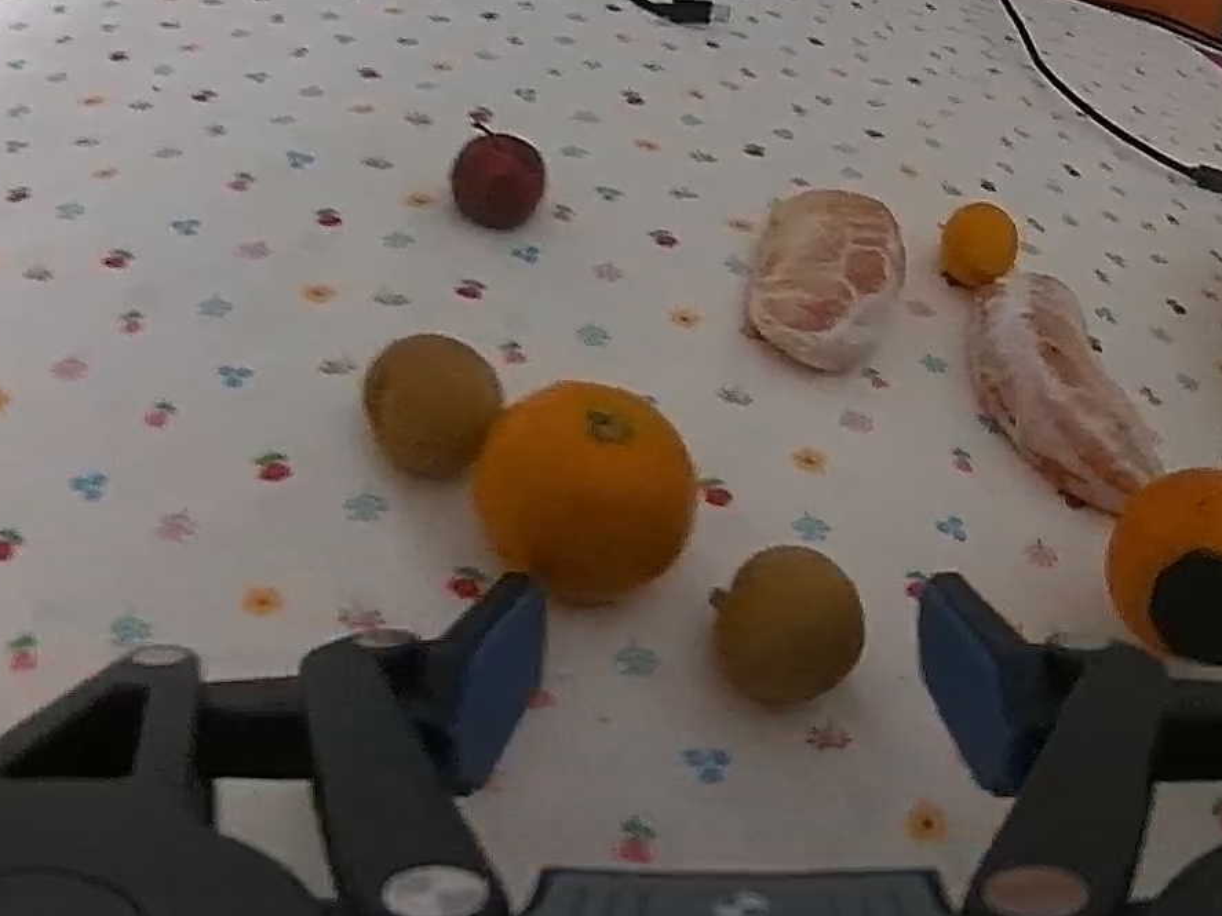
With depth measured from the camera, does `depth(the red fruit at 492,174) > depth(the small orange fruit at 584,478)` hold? Yes
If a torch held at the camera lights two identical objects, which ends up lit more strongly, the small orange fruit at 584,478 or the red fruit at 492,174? The small orange fruit
